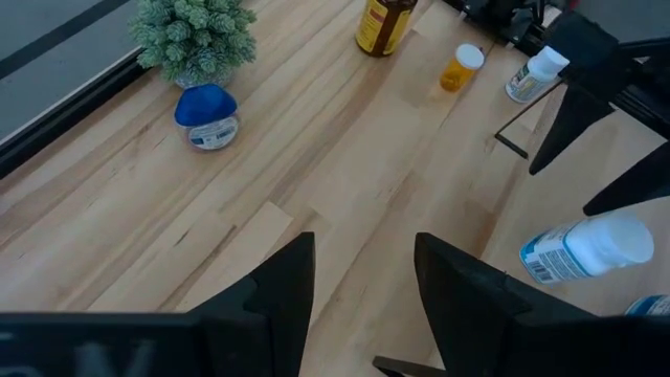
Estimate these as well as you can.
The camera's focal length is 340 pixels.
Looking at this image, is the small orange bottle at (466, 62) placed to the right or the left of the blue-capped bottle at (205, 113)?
right
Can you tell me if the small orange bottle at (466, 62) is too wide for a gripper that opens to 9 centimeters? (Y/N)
N.
